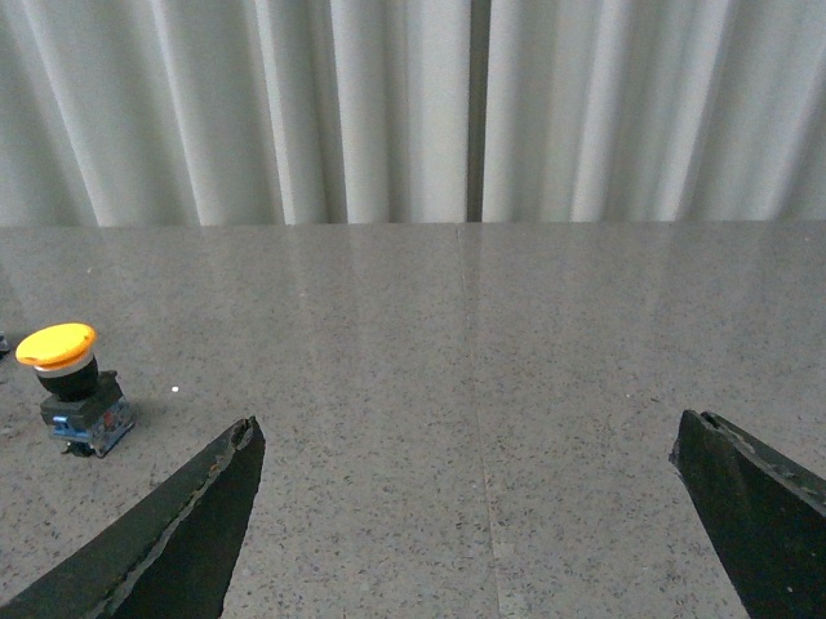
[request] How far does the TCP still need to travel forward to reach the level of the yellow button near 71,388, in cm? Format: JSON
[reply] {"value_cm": 15.8}
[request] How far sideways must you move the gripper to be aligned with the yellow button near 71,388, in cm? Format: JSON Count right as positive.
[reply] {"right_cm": -20.7}
